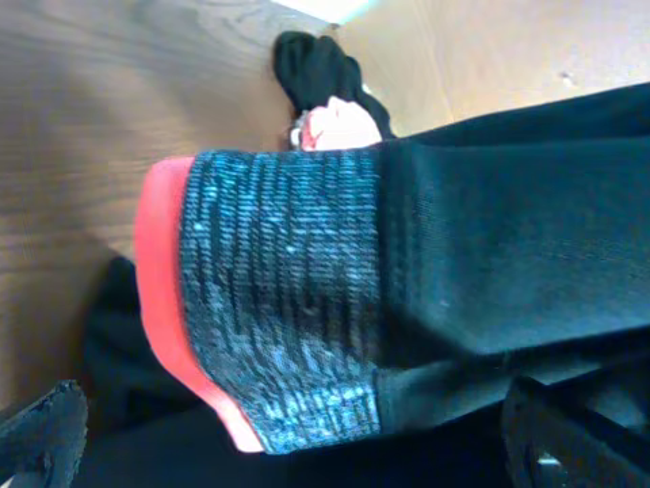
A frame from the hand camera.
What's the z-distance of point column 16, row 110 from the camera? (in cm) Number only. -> 34.8
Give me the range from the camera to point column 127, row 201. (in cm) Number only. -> 41.8
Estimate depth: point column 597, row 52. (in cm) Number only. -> 75.4
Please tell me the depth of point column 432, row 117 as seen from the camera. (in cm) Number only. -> 88.8
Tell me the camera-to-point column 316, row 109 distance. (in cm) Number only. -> 70.9
